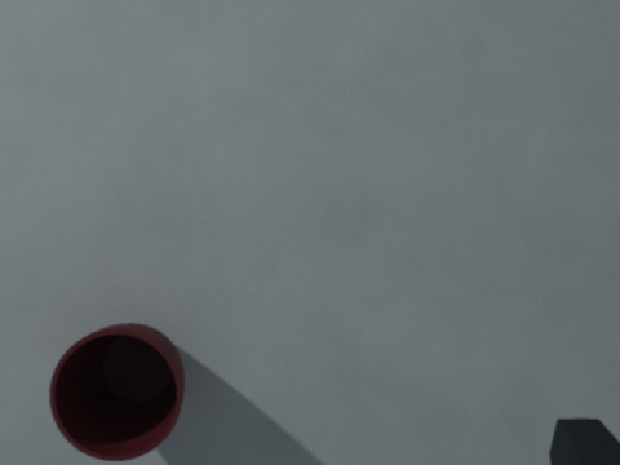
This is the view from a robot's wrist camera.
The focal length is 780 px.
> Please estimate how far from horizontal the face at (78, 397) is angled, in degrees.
85°.
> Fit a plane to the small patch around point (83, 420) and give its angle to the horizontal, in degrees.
87°.
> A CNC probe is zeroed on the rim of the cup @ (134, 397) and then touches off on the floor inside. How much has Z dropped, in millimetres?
94 millimeters.
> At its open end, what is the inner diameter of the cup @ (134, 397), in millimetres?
65 millimeters.
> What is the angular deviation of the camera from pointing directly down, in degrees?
5°.
